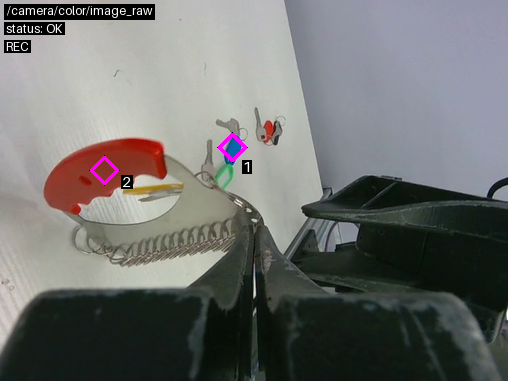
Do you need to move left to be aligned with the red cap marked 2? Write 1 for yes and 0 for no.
1
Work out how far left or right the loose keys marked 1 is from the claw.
left by 3.1 cm
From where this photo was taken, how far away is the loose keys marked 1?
40.6 cm
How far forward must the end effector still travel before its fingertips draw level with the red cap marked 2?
2.0 cm
